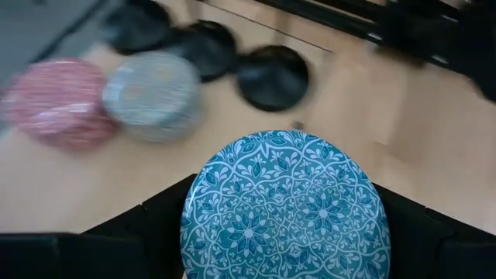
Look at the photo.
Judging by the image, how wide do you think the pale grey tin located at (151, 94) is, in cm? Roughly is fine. 6 centimetres
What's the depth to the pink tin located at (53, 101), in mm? 161 millimetres
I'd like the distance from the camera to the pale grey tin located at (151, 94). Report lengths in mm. 166 millimetres
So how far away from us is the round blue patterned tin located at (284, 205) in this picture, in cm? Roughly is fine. 7 centimetres
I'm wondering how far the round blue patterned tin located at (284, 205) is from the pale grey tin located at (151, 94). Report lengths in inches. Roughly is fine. 5 inches
